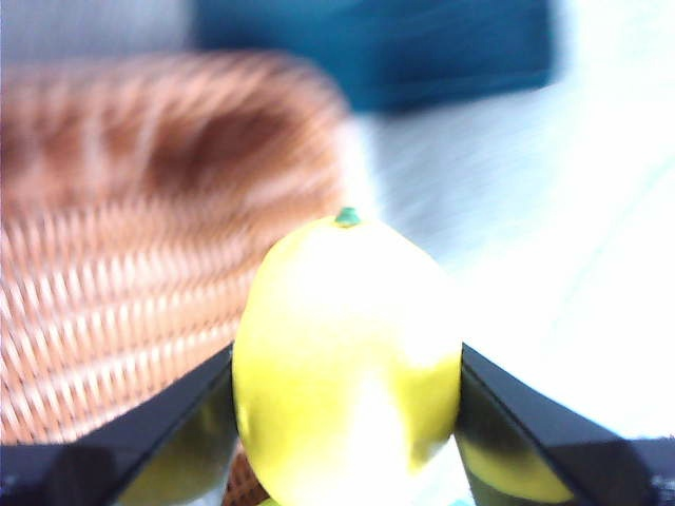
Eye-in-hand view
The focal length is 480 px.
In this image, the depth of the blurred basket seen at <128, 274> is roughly 21.8 centimetres.
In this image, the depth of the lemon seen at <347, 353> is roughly 8.9 centimetres.
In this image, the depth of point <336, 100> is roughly 26.3 centimetres.
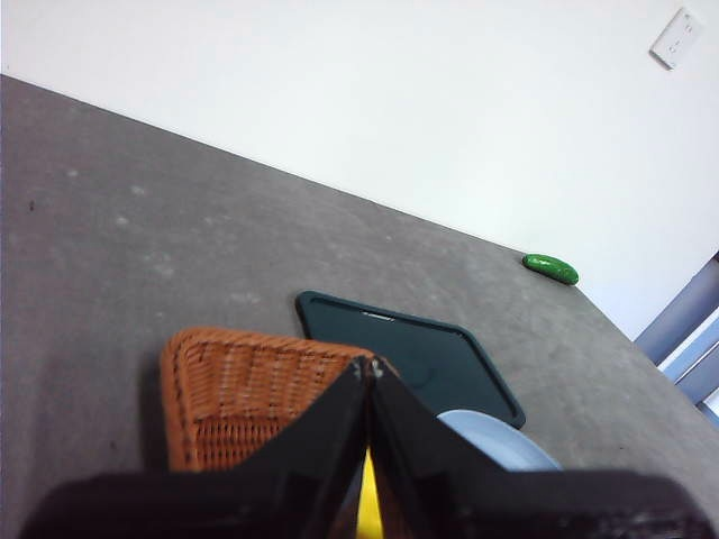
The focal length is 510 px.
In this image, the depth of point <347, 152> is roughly 85.9 centimetres.
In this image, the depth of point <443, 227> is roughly 103.4 centimetres.
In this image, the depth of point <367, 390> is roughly 11.1 centimetres.
